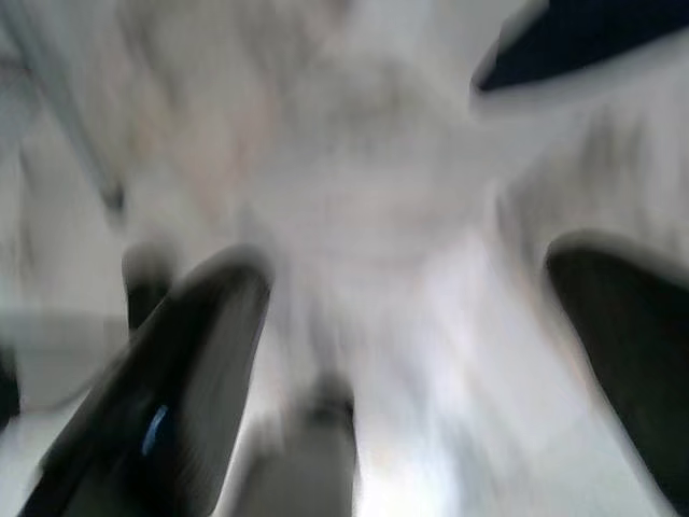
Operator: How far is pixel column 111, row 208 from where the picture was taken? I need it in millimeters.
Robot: 650 mm
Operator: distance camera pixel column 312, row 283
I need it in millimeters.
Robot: 630 mm
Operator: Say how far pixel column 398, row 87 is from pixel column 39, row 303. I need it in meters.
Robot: 0.630 m
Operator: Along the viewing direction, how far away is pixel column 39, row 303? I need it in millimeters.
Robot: 658 mm
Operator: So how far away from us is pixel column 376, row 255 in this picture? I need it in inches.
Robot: 24.6 in
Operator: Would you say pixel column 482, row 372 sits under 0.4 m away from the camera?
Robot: no
